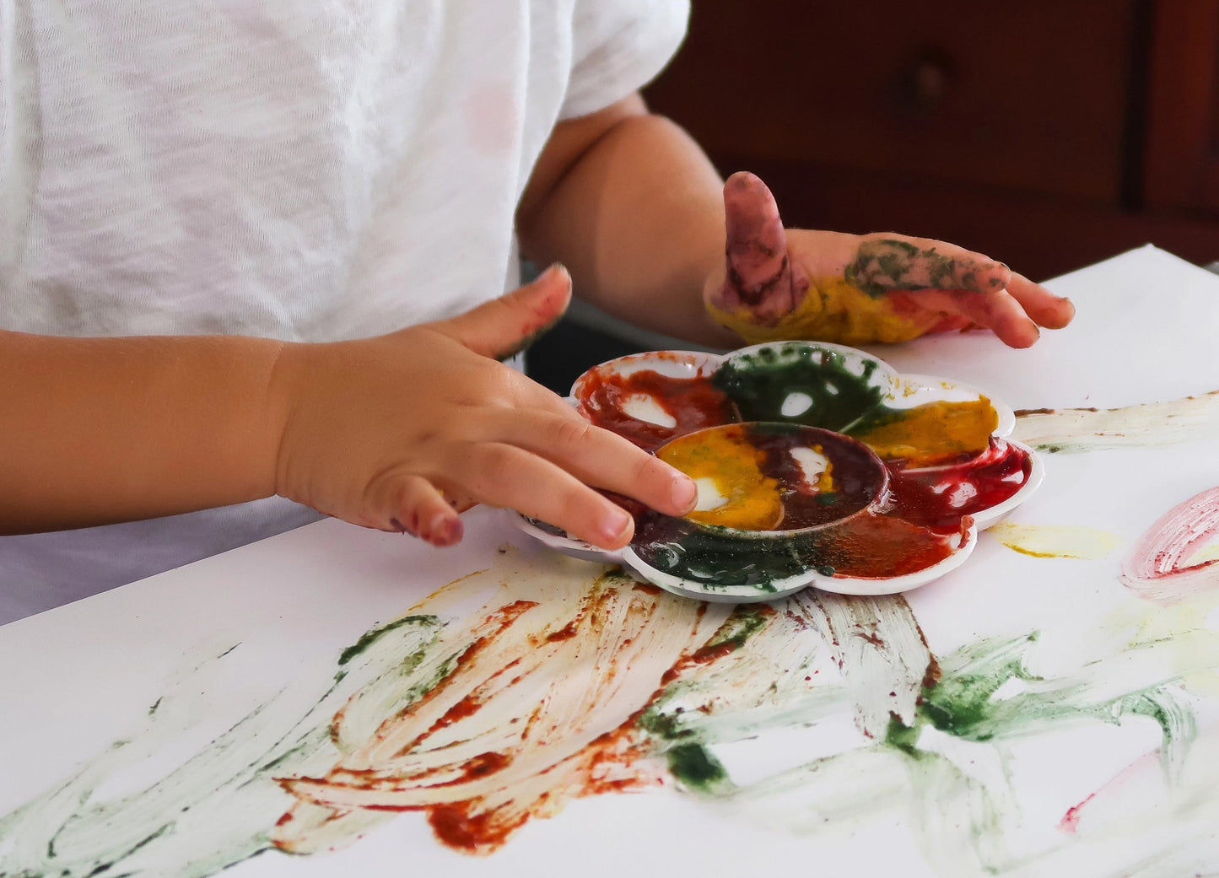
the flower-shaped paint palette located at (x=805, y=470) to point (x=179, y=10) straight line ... 27 centimeters
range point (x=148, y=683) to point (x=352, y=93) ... 25 centimeters
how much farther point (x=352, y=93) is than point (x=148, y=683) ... 15 centimeters
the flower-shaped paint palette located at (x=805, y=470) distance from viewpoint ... 53 centimeters
